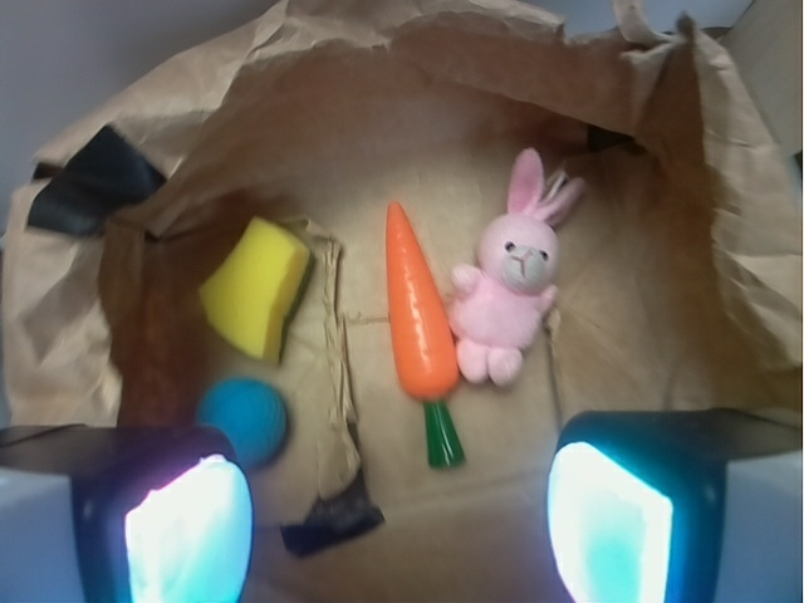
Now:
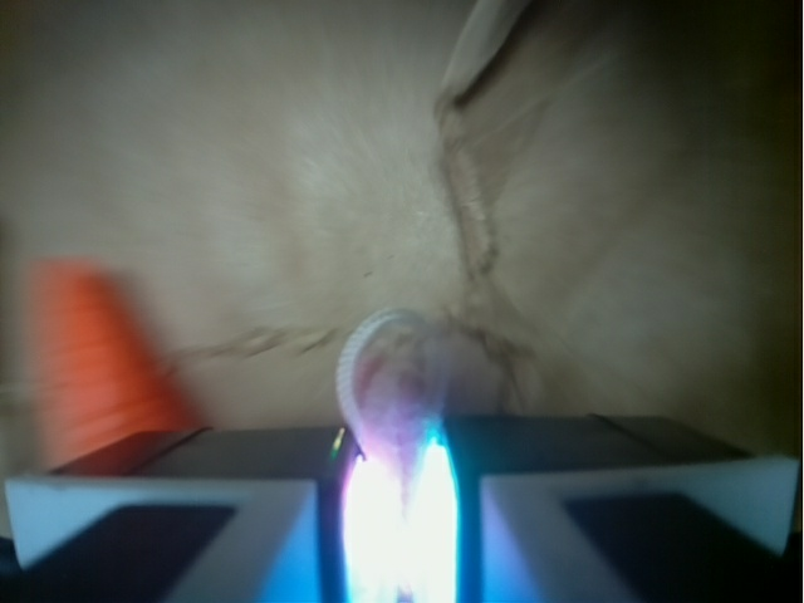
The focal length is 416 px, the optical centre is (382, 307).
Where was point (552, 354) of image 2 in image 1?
[564, 307]
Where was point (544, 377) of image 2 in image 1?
[561, 316]
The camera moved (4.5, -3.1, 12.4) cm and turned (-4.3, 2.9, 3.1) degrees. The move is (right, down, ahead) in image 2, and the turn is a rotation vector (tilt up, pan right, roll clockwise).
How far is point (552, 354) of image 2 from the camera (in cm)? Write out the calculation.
Match in image 1: (564, 307)
Lens distortion: small
With the camera's turn undone = (564, 307) rotated by (4.3, -2.9, -3.1) degrees = (539, 267)
Shift in y = 267 - 354 = -87 px
Pixels from centre = 267 - 307 = -40 px
Depth = (focal length * move down - pixels from centre * move ahead) / shift = (416 * (-3.1) - (-40) * 12.4) / (-87) = (-1289.6 - (-496)) / (-87) = -793.6 / (-87) = 9.1 cm
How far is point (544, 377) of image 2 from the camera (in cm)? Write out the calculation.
Match in image 1: (561, 316)
Lens distortion: small
With the camera's turn undone = (561, 316) rotated by (4.3, -2.9, -3.1) degrees = (536, 276)
Shift in y = 276 - 377 = -101 px
Pixels from centre = 276 - 307 = -31 px
Depth = (focal length * move down - pixels from centre * move ahead) / shift = (416 * (-3.1) - (-31) * 12.4) / (-101) = (-1289.6 - (-384.4)) / (-101) = -905.2 / (-101) = 9.0 cm
